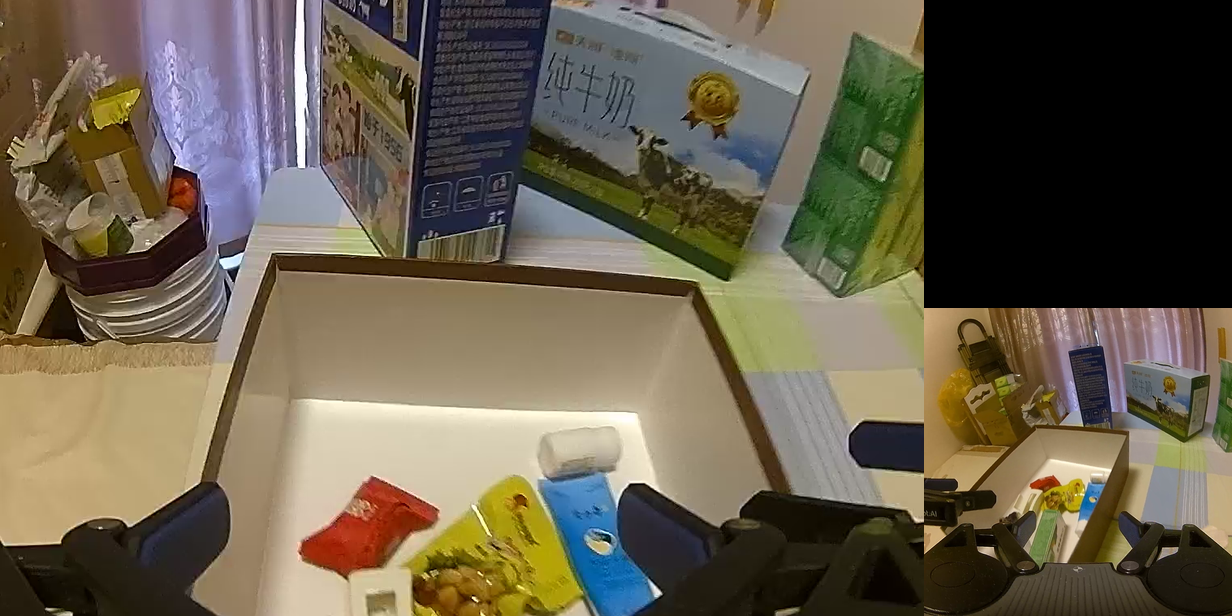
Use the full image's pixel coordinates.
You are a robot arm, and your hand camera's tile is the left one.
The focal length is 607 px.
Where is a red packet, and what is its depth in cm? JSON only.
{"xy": [372, 527], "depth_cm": 30.8}
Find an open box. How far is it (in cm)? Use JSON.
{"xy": [465, 331], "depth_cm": 35.5}
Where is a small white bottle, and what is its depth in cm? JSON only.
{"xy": [579, 451], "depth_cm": 35.6}
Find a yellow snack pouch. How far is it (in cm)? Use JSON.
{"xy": [490, 576], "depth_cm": 29.7}
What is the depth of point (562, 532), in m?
0.331
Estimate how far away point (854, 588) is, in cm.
6.6
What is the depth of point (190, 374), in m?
0.763
